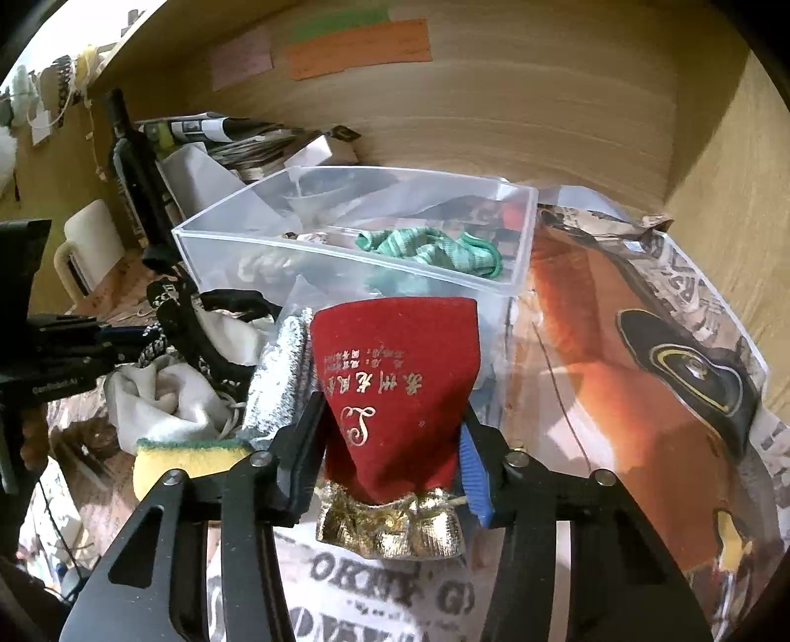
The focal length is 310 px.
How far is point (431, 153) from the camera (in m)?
0.349
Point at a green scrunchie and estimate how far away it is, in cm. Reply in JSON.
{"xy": [430, 250], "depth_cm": 21.0}
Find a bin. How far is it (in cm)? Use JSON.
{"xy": [346, 262], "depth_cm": 13.8}
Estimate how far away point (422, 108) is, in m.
0.309
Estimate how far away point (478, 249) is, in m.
0.222
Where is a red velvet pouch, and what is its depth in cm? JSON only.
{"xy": [400, 376], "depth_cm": 9.5}
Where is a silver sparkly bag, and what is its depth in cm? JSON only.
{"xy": [282, 381], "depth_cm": 12.4}
